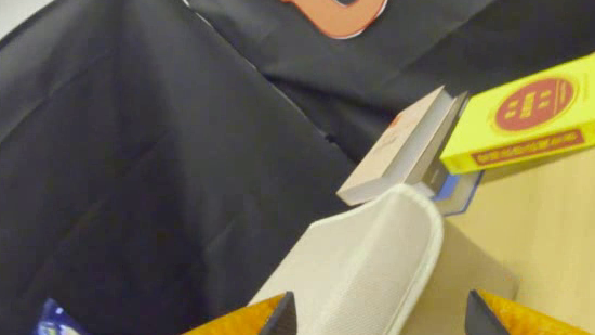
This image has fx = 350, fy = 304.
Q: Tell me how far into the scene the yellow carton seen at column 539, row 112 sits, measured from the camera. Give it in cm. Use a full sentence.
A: Seen from the camera, the yellow carton seen at column 539, row 112 lies at a depth of 37.5 cm.
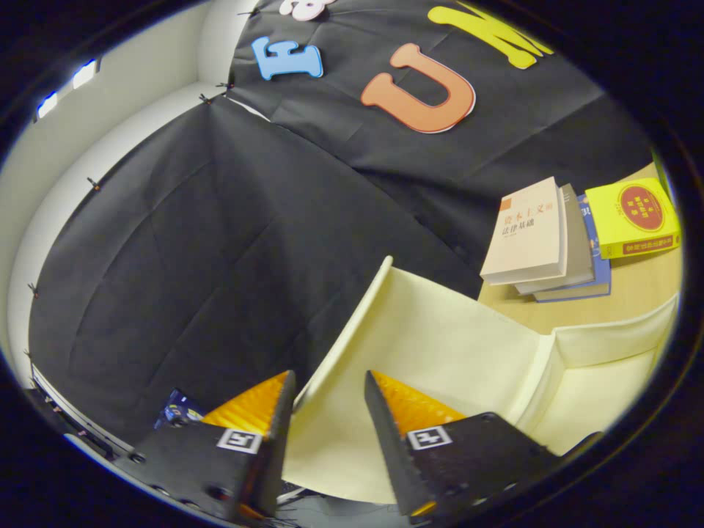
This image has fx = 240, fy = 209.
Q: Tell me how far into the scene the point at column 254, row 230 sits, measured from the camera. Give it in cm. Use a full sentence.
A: Seen from the camera, the point at column 254, row 230 lies at a depth of 80.7 cm.
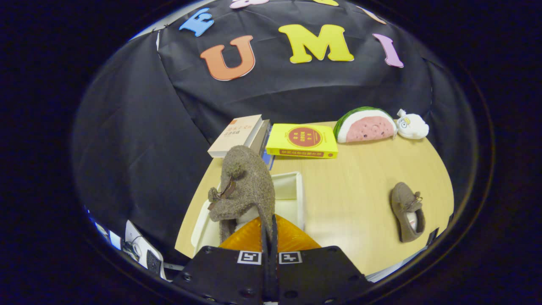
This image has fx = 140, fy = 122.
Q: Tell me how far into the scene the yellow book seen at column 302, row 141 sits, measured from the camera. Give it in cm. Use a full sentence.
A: Seen from the camera, the yellow book seen at column 302, row 141 lies at a depth of 50.9 cm.
